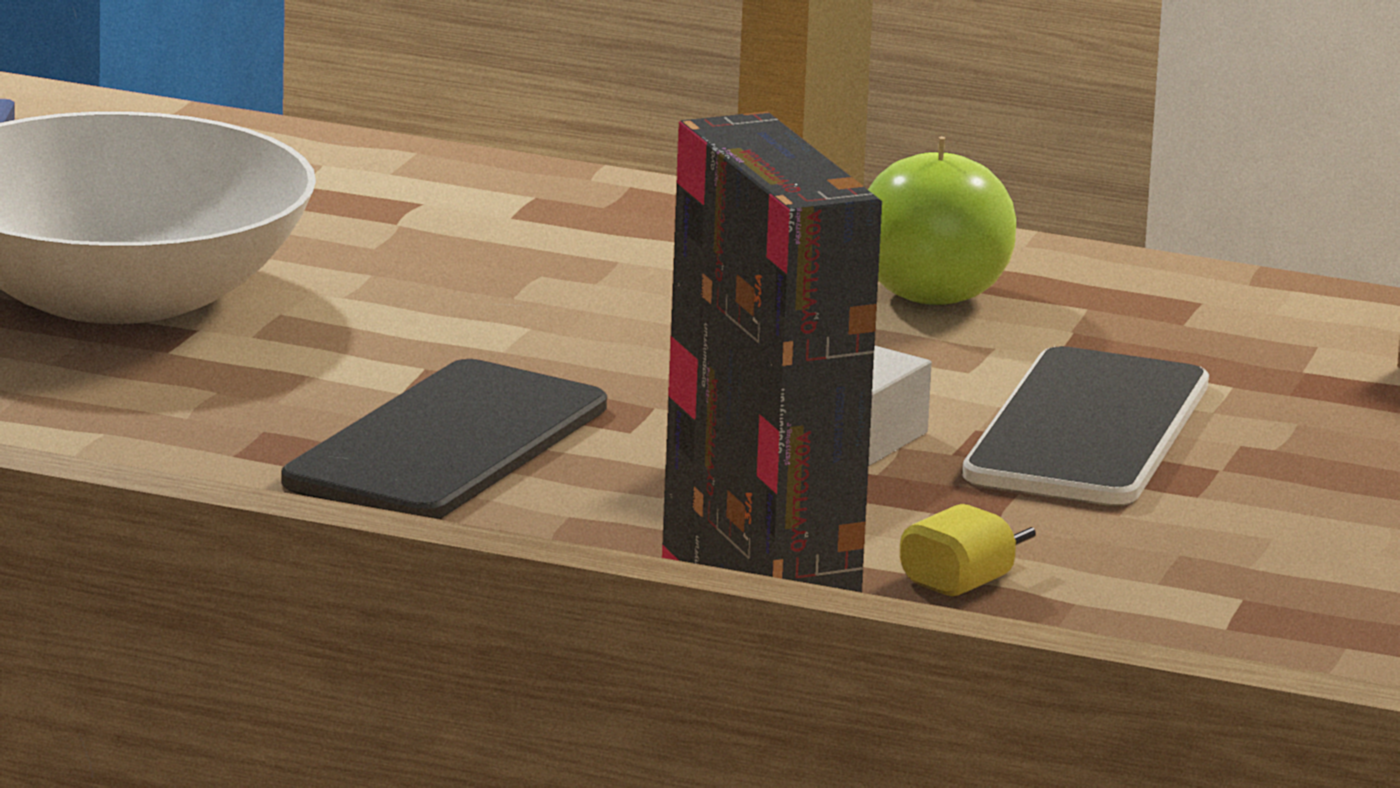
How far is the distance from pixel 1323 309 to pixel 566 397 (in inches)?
14.36

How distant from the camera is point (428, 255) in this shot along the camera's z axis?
2.75 metres

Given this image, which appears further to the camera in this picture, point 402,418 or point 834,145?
point 834,145

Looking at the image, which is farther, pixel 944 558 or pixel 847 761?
pixel 944 558

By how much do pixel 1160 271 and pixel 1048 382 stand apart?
0.17 metres

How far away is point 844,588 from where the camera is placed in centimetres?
233.6

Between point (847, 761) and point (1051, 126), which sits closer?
point (847, 761)

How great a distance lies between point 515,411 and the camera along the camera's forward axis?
256.1 centimetres

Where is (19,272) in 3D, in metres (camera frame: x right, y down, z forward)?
(-0.286, -0.051, 2.620)

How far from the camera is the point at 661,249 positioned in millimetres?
2770

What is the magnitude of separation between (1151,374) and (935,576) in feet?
0.80

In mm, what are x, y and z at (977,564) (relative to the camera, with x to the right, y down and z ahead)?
(107, 66, 2412)

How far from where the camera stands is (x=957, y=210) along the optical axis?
8.801 feet

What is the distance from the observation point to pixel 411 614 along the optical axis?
218.6 cm

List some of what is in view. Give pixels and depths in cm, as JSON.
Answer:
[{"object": "phone", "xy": [1086, 426], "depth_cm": 256.9}, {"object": "box", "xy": [769, 355], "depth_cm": 230.1}]

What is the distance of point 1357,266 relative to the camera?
4.73m

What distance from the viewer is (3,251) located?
2614mm

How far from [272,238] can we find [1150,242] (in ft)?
7.23
